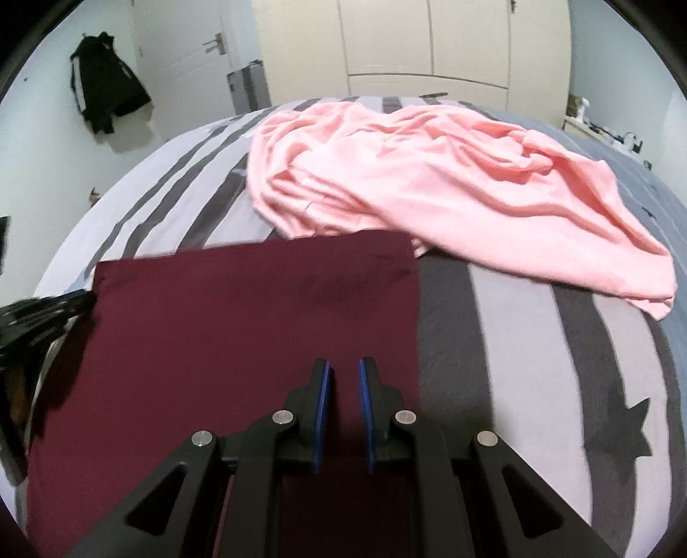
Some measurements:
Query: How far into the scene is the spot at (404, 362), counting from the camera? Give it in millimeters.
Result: 121
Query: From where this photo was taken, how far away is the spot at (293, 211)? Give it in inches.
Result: 7.1
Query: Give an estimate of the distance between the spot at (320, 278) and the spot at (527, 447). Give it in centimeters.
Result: 13.9
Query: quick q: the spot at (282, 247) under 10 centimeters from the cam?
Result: no
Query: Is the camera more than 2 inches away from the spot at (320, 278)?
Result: yes
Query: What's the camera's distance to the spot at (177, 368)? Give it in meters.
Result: 0.128
